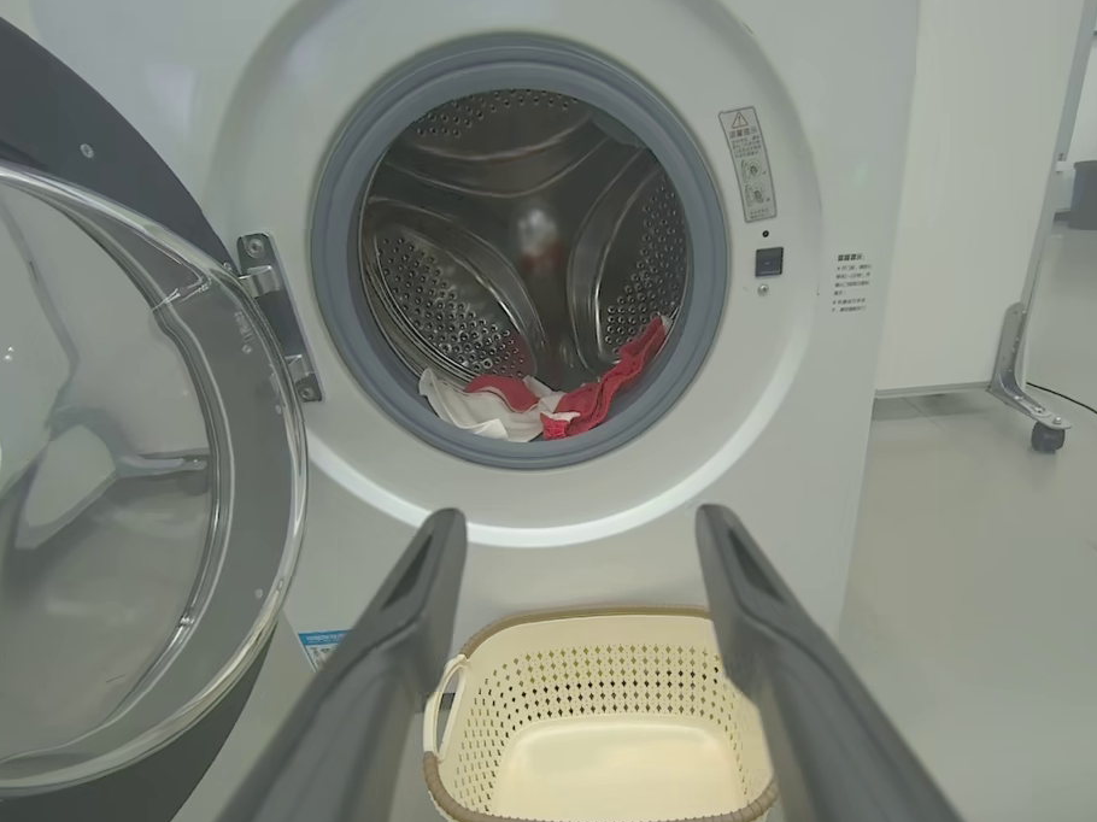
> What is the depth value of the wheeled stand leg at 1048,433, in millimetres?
1054 millimetres
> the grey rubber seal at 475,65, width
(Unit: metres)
0.320 metres
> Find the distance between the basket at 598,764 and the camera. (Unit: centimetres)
60.4 centimetres
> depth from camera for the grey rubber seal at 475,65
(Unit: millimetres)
395 millimetres
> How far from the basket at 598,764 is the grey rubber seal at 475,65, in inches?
24.6 inches
